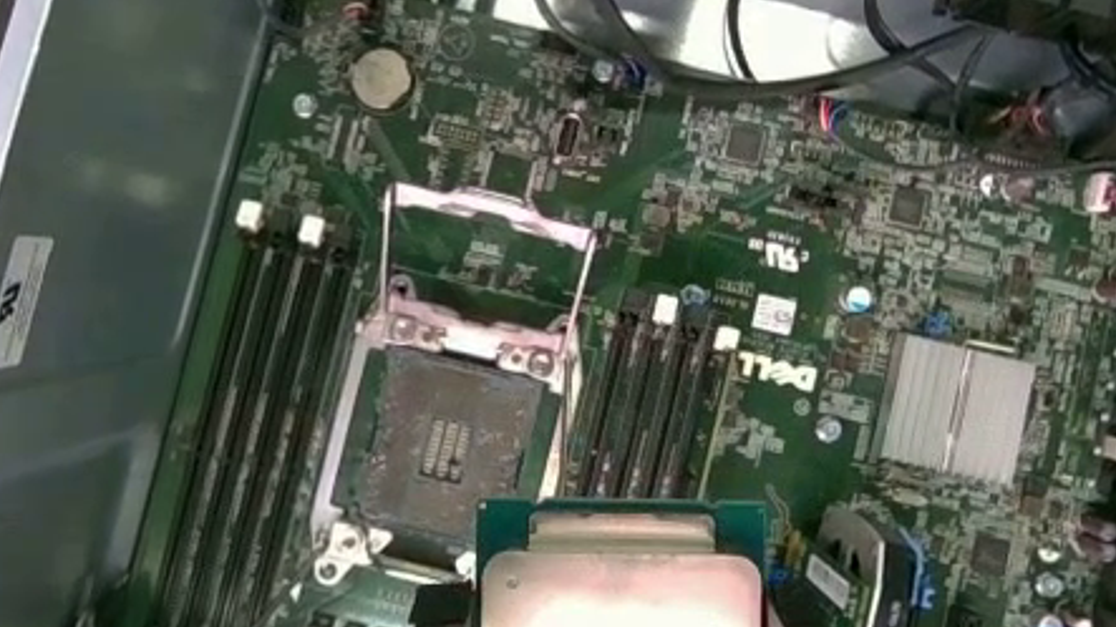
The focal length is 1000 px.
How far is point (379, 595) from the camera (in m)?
0.323
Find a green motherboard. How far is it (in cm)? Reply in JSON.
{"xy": [799, 273], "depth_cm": 33.3}
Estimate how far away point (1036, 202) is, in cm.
33.6
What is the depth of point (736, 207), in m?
0.334
